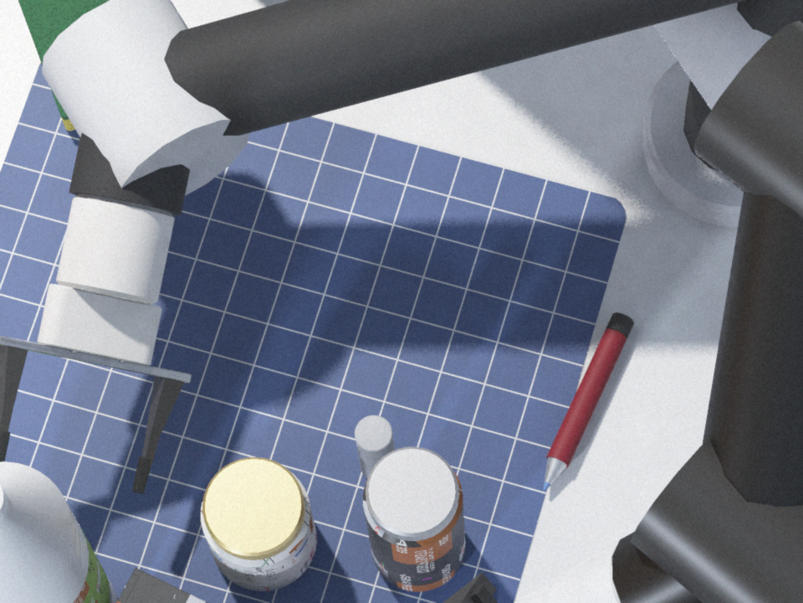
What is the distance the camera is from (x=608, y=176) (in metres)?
2.116

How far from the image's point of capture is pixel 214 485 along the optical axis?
1.953m

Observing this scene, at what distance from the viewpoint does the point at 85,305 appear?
1950mm

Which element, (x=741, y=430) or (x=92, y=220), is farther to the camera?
(x=92, y=220)

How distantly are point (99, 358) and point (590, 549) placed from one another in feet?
1.183

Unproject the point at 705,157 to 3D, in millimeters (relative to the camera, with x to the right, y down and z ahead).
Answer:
(153, -73, 1498)

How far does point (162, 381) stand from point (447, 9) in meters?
0.320

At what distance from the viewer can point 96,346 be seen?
1.954 meters

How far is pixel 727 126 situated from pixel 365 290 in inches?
25.72

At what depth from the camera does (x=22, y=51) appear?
2.163 metres

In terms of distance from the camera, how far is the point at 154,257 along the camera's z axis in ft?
6.400

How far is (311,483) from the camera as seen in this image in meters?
2.050

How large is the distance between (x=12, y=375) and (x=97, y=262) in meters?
0.092

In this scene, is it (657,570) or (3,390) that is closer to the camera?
(657,570)

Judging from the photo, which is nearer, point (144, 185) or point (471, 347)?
point (144, 185)

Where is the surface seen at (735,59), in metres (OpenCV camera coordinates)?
(0.214, -0.154, 1.899)

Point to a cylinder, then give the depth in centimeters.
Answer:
(373, 441), 197.6 centimeters

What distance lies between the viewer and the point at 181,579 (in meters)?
2.031

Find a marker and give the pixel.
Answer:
(587, 396)
